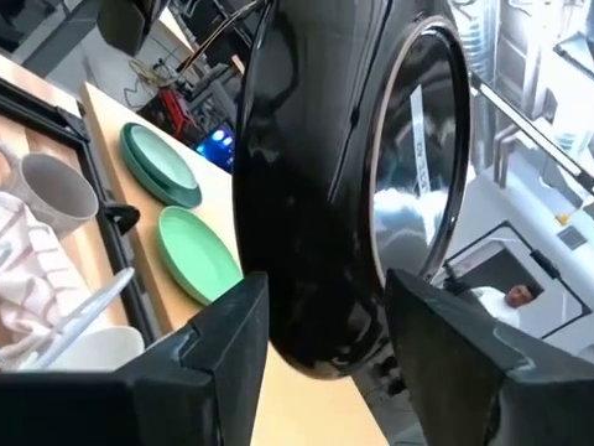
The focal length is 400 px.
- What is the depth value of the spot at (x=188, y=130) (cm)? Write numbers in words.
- Two hundred sixty-five centimetres.
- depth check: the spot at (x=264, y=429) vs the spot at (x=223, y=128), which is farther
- The spot at (x=223, y=128).
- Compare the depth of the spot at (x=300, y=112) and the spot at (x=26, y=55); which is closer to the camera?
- The spot at (x=300, y=112).
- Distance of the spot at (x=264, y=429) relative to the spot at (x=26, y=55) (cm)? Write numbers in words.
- Two hundred seventeen centimetres.
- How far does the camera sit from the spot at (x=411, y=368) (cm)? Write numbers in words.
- Nine centimetres.
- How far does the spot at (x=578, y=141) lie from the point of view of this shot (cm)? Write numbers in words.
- Three hundred twenty centimetres.
